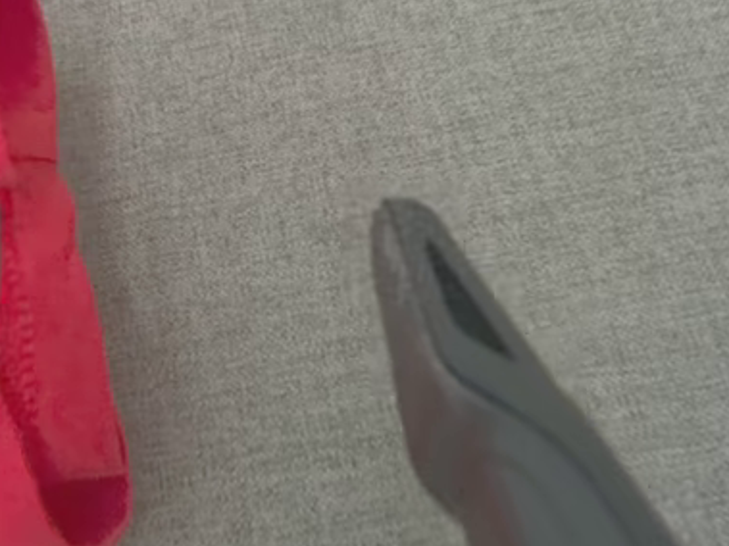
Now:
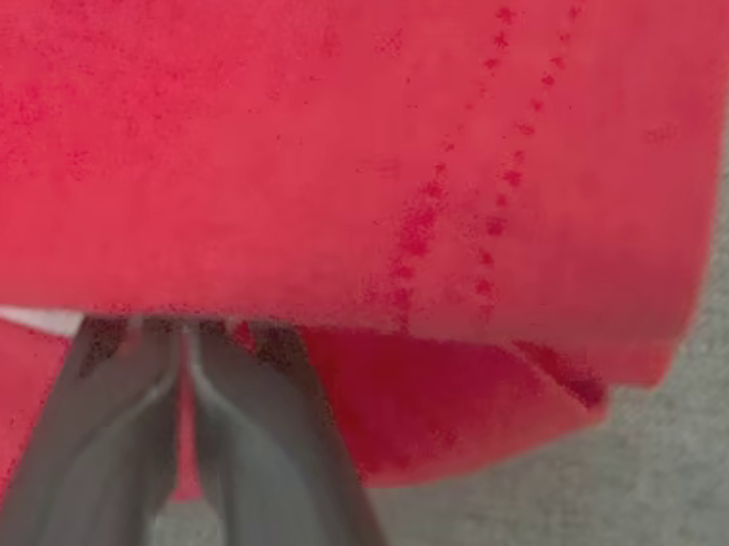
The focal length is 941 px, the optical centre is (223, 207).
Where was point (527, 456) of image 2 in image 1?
out of view
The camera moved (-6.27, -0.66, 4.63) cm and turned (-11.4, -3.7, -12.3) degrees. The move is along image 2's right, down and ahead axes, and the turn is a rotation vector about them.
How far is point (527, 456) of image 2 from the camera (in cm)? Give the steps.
Same point in image 1: out of view, so can't triangulate
Estimated depth ≈ 12.4 cm
